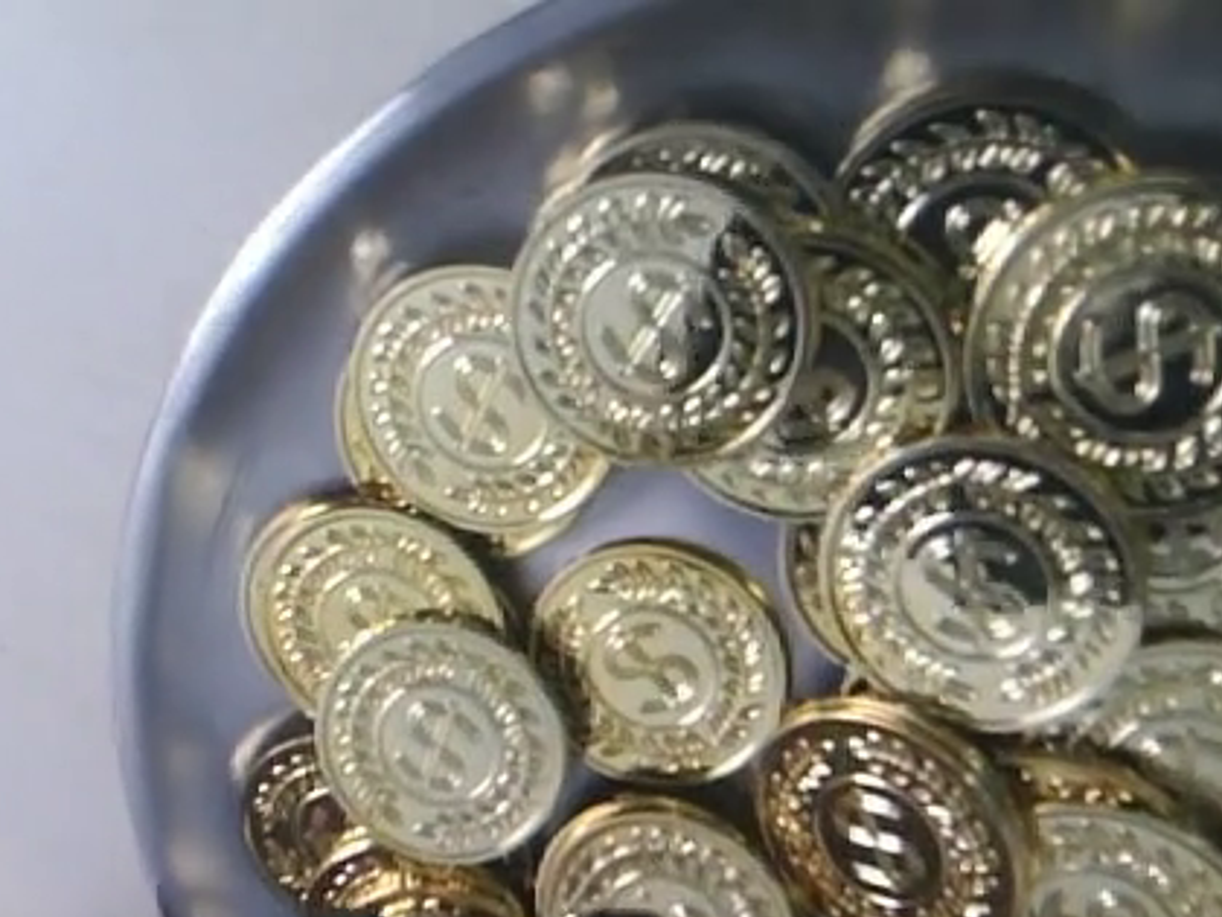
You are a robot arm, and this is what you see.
**Question:** Edge to edge, how wide is the coins seen at (981, 577)? Answer in cm.
**Answer:** 3.0

**Question:** Say which is nearer to the lens: the plate seen at (161, 671) or the coins seen at (981, 577).
**Answer:** coins

**Question:** Measure the straight-line distance from the plate seen at (161, 671) to the coins seen at (981, 577). Answer in cm.
**Answer:** 10.7

